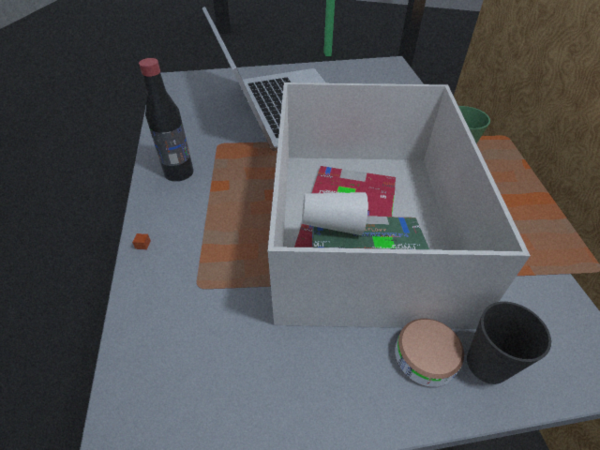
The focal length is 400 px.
> How far does the camera sit from point column 489, row 164? Round it.
Close to 84 cm.
> am i right that the cup located at column 336, row 211 is further from camera than the cube located at column 141, row 241
Nope.
> Depth to the can located at column 428, row 352, please. Round it.
It's 52 cm away.
